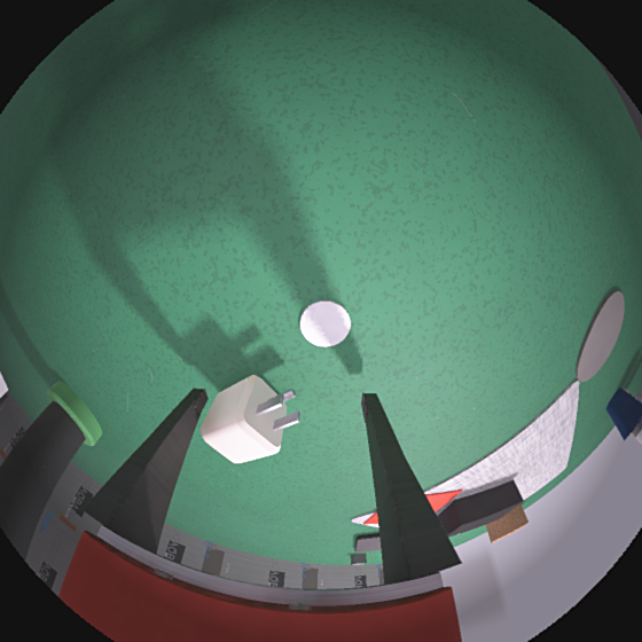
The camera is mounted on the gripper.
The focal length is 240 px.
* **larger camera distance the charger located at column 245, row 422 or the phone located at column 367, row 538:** phone
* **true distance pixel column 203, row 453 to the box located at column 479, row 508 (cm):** 33.2
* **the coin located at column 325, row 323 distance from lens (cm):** 10.9
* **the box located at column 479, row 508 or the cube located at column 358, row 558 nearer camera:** box
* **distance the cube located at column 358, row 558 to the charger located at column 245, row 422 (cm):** 57.9
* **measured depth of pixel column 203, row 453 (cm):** 16.7
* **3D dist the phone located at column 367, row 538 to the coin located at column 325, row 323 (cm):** 37.6
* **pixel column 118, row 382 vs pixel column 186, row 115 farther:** pixel column 118, row 382
